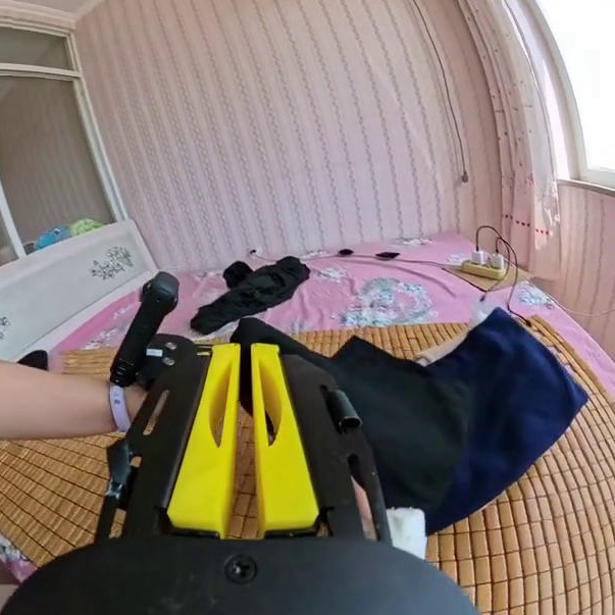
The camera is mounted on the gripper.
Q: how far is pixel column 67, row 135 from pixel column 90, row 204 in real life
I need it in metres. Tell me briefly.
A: About 0.62 m.
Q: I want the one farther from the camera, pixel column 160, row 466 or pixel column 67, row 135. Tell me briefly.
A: The more distant is pixel column 67, row 135.
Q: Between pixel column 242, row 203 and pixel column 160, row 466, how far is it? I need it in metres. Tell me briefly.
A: approx 1.92 m
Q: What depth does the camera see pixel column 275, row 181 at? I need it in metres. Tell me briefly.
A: It's 1.71 m away.
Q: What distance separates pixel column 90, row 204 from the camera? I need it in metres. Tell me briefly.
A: I'd say 1.73 m.
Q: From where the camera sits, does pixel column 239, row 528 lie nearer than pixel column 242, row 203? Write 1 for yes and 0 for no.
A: 1
